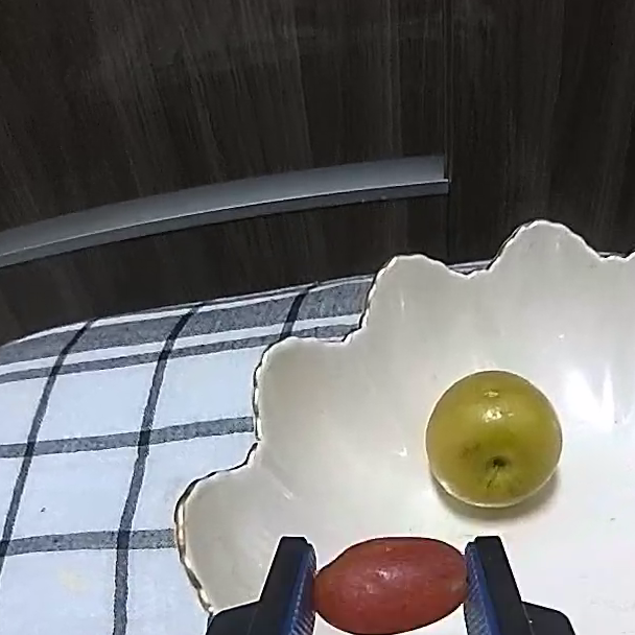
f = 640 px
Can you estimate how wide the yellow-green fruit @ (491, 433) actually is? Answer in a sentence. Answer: The yellow-green fruit @ (491, 433) measures 4.7 centimeters across.
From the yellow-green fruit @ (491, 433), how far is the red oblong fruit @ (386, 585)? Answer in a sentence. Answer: The Euclidean distance from the yellow-green fruit @ (491, 433) to the red oblong fruit @ (386, 585) measures 10.6 centimeters.
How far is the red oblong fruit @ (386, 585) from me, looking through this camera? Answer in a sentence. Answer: The depth of the red oblong fruit @ (386, 585) is 11.3 centimeters.
